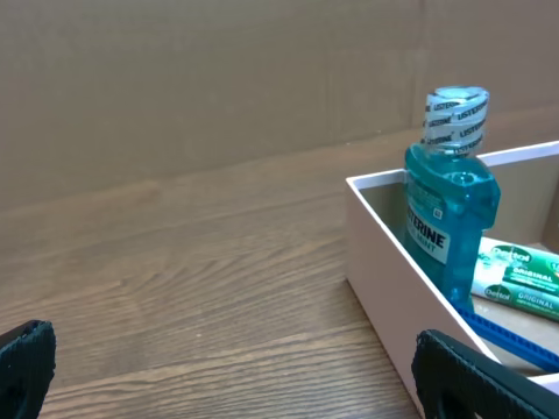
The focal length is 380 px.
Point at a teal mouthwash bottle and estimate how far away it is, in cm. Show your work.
Location: (453, 191)
Opposite edges: (407, 196), (499, 197)
Apparent size = √((499 - 407)² + (197 - 196)²) = 92 px
True size ≈ 5.4 cm
Depth = focal length × true size / apparent size = 380 × 5.4 / 92 = 22.3 cm
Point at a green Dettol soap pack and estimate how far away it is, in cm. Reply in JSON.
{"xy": [543, 283], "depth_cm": 27.1}
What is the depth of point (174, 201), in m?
0.54
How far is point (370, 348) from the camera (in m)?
0.28
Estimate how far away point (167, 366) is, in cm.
29.7
